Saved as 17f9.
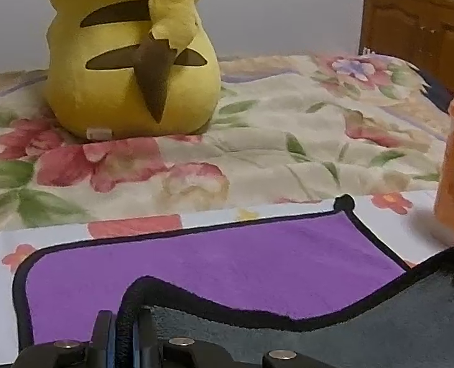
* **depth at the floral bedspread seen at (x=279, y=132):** 25.2 inches
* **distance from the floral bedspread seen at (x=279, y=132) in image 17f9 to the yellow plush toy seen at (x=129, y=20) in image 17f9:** 9.9 inches
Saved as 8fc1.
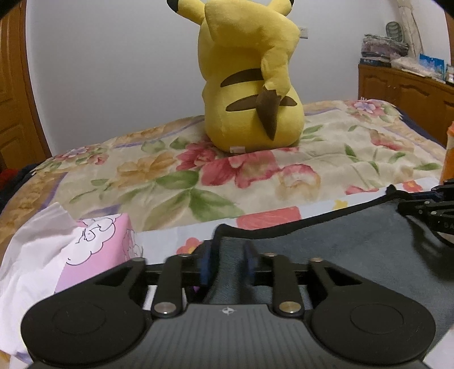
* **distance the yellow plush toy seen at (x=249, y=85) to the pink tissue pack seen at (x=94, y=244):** 14.6 inches
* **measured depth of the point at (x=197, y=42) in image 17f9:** 23.1 inches
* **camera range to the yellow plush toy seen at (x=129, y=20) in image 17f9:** 20.6 inches
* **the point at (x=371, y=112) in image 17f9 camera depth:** 31.5 inches
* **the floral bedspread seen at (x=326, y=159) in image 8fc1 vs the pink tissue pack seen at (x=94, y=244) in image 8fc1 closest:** the pink tissue pack
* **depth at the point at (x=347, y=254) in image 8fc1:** 6.7 inches
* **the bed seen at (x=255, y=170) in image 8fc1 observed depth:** 14.6 inches
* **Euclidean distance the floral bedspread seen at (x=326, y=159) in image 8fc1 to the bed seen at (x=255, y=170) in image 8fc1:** 6.0 inches
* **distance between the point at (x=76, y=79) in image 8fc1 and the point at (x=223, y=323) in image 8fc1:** 63.7 inches
